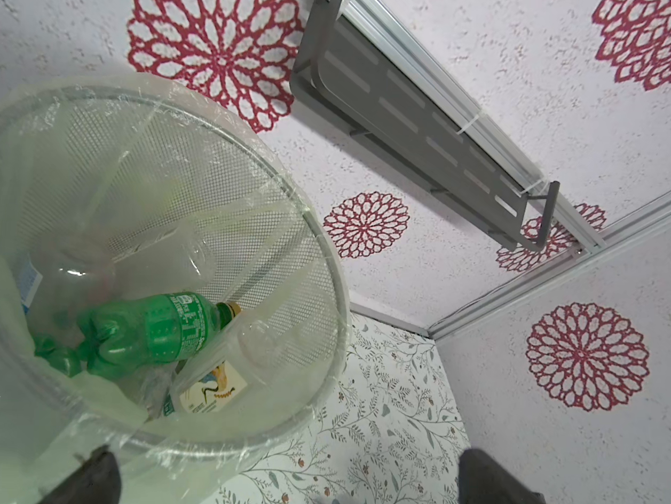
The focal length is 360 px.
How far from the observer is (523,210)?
61.9 centimetres

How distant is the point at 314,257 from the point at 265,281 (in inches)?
2.77

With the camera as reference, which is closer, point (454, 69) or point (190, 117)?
point (190, 117)

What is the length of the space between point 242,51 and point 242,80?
0.03m

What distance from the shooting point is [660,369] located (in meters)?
0.69

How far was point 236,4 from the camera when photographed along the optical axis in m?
0.38

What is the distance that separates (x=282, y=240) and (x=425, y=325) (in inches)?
28.11

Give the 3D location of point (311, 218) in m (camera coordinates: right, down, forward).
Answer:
(-0.025, -0.029, 0.343)

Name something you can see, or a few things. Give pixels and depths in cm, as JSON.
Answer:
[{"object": "green bottle", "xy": [149, 335], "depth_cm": 28.8}]

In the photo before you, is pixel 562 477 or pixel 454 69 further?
pixel 562 477

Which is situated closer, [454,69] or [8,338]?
[8,338]

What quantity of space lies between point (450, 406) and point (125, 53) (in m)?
0.85

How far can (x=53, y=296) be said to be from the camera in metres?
0.27

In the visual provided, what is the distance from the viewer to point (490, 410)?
86.1 cm

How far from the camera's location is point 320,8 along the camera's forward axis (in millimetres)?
347

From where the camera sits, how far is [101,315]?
27.5 cm

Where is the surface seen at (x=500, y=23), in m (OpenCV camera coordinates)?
(0.187, -0.245, 0.443)

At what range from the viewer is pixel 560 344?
808 millimetres
